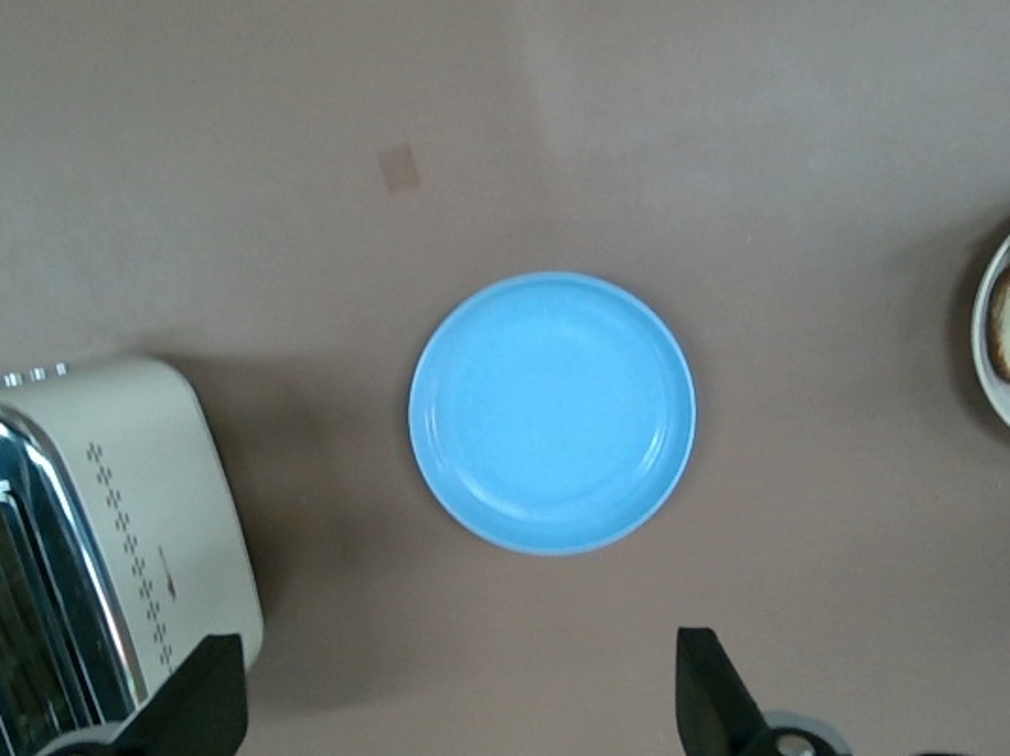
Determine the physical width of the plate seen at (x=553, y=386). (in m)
0.199
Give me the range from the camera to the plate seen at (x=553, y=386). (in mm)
518
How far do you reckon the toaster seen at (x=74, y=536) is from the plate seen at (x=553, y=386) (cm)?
30.2
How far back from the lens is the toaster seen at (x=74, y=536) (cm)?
35.7
